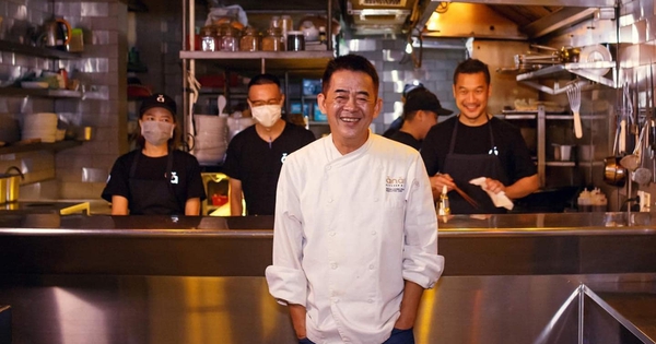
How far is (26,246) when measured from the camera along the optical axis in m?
2.78

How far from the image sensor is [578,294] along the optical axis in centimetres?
277

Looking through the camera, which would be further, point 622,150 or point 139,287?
point 622,150

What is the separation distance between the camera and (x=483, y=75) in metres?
3.45

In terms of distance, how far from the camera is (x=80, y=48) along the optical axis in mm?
6855

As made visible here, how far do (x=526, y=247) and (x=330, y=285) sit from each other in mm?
934

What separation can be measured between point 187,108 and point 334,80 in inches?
113

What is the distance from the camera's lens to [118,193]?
11.8 feet

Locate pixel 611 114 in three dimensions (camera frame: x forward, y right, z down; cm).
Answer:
(483, 178, -36)

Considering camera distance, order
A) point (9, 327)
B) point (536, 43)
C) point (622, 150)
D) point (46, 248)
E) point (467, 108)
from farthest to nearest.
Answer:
point (536, 43), point (622, 150), point (467, 108), point (46, 248), point (9, 327)

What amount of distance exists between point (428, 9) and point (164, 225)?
2.79 meters

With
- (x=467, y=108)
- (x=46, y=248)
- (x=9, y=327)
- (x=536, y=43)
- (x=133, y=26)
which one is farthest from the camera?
(x=133, y=26)

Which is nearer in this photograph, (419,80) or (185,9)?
(185,9)

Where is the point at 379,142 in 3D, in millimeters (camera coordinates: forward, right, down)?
(2158, 145, -83)

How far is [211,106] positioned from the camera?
27.2 feet

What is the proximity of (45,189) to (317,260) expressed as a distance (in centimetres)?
532

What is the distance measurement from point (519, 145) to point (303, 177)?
1761 millimetres

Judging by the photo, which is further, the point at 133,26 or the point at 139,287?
the point at 133,26

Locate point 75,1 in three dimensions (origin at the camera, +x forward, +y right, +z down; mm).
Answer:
(6984, -2281, -1544)

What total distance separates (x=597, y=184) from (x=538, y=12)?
1.58m

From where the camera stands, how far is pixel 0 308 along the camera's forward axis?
1920 millimetres

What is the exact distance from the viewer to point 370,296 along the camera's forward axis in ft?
6.82

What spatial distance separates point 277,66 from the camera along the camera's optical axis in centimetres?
547
